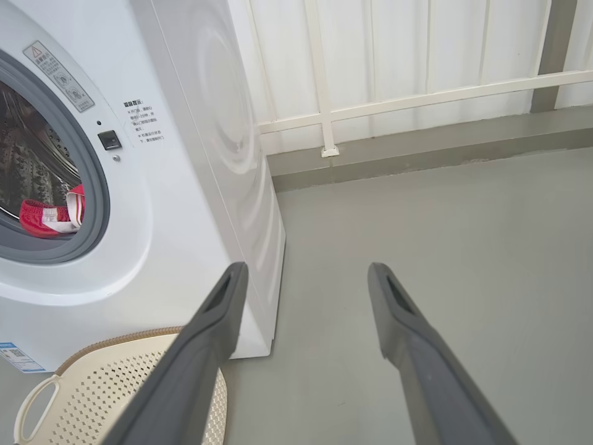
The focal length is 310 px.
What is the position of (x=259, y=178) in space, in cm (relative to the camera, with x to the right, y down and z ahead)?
(-8.5, -10.0, 69.2)

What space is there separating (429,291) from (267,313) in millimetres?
351

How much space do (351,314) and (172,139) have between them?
1.597 ft

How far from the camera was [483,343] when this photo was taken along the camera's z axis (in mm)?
534

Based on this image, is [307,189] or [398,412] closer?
[398,412]

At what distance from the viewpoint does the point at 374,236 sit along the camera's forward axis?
84.0cm

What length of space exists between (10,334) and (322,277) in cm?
65.3

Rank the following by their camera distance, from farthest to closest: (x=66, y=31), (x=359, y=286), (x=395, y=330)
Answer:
(x=359, y=286), (x=66, y=31), (x=395, y=330)

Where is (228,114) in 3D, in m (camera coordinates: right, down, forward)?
(-0.119, -0.189, 0.531)

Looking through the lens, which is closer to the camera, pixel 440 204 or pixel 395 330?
pixel 395 330

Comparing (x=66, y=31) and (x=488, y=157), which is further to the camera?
(x=488, y=157)

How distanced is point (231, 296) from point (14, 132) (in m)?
0.820

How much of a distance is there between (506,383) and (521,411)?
0.043m

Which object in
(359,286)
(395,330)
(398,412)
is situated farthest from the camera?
(359,286)

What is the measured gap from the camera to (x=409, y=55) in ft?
3.488

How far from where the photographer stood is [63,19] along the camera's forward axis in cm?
28.8

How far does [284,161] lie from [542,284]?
0.901m

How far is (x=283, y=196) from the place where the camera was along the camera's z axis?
44.93 inches

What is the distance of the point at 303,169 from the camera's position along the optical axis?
1.130 metres

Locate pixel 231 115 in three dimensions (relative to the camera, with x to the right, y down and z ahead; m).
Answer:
(-0.117, -0.191, 0.545)

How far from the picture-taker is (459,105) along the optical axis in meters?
1.200

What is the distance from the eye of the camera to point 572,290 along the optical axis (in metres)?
0.577

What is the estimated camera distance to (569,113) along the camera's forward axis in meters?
1.077
